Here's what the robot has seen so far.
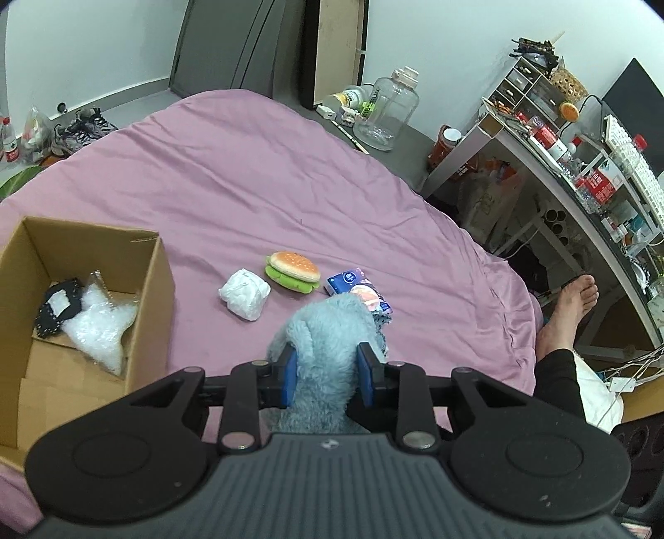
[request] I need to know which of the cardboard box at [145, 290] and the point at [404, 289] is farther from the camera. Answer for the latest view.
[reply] The point at [404, 289] sits farther back.
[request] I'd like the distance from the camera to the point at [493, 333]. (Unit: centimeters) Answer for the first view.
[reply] It's about 46.2 centimetres away.
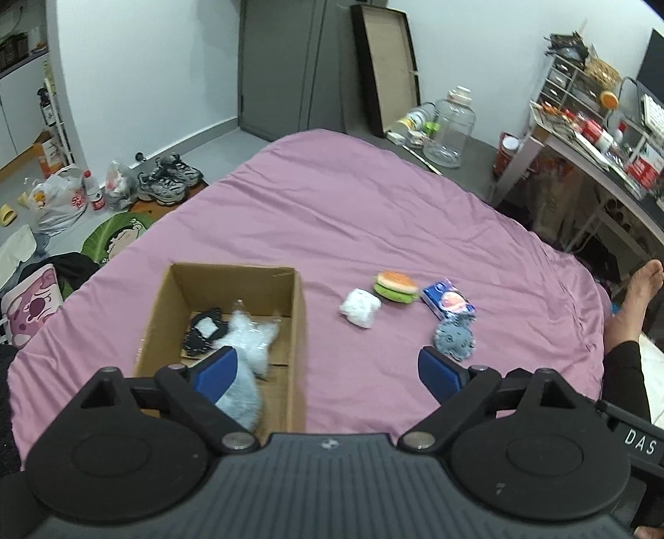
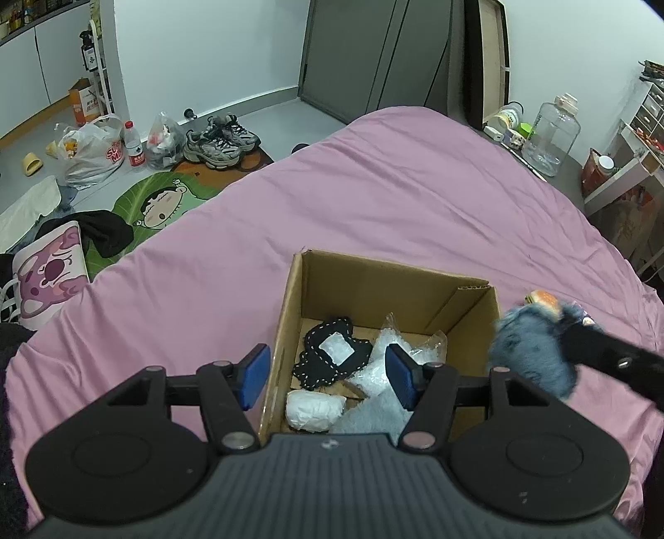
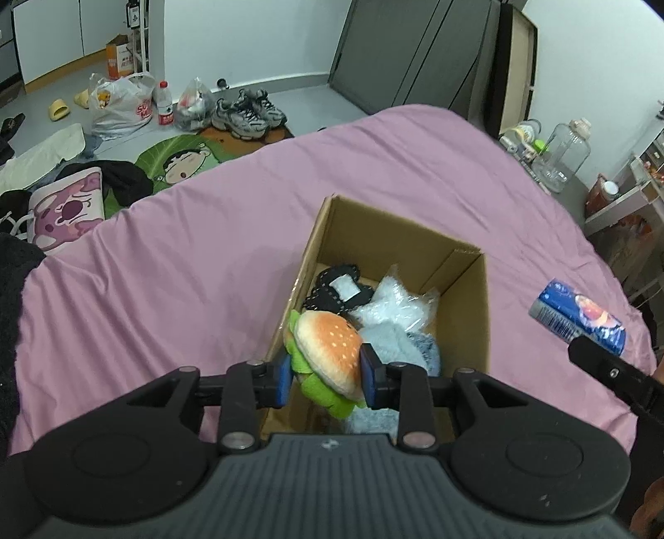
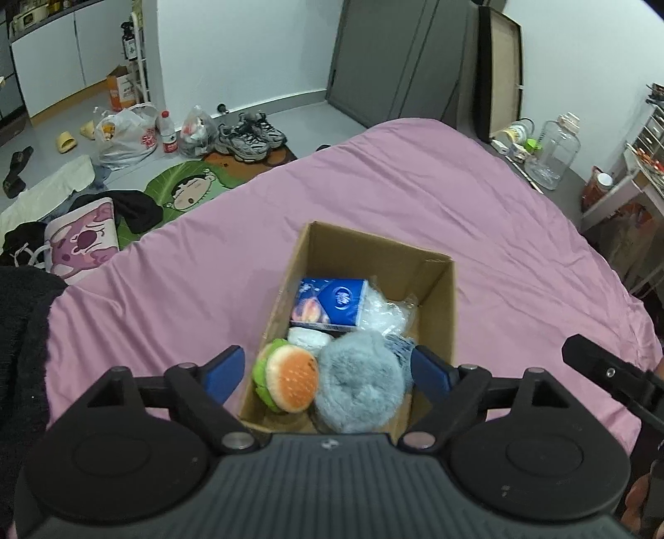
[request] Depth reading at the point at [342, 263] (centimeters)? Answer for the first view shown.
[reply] Roughly 39.5 centimetres from the viewpoint.
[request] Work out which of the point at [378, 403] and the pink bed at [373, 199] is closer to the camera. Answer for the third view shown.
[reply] The point at [378, 403] is nearer the lens.
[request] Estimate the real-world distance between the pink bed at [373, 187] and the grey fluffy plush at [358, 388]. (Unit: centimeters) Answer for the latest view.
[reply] roughly 33.6 centimetres
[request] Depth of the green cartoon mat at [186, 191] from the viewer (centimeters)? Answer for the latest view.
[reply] Around 101.7 centimetres.
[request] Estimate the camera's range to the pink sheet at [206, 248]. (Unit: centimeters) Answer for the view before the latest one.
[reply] About 30.3 centimetres.
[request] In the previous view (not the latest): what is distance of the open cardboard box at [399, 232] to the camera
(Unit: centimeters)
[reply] Close to 27.1 centimetres.
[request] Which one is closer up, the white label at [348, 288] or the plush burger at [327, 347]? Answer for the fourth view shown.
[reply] The plush burger, by the look of it.
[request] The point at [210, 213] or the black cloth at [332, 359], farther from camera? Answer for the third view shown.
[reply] Looks like the point at [210, 213].
